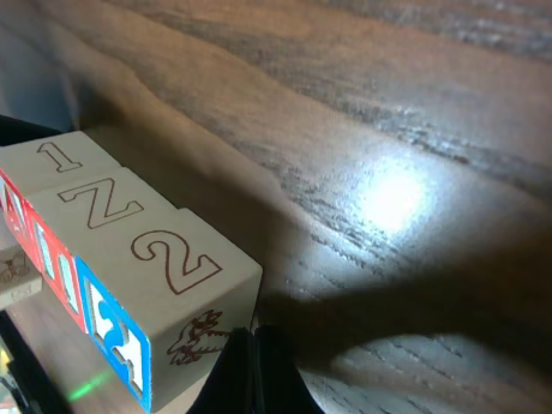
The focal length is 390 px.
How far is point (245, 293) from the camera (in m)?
0.09
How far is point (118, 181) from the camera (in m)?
0.11
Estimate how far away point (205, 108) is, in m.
0.08
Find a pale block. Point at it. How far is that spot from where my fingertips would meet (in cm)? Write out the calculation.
Where the fingertips would meet: at (247, 357), depth ≈ 9.5 cm
Pale block: at (13, 281), depth ≈ 26.0 cm
Forward = object depth − fingertip depth = 26.0 − 9.5 = 16.5 cm
Right of the fingertips ≈ -15.7 cm
Down from the fingertips ≈ 1.0 cm
Distance = √(forward² + right² + down²) = √(16.5² + (-15.7)² + 1.0²) = 22.8 cm
